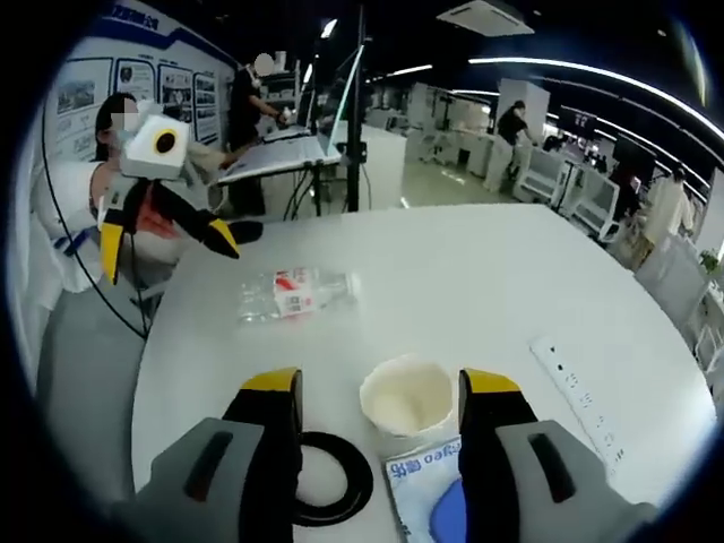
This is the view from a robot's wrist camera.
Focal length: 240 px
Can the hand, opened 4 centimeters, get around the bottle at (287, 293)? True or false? false
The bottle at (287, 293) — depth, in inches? 11.1 inches
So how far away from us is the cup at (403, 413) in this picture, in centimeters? 21.3 centimeters
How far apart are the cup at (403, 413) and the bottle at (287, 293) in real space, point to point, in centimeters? 19.4 centimeters
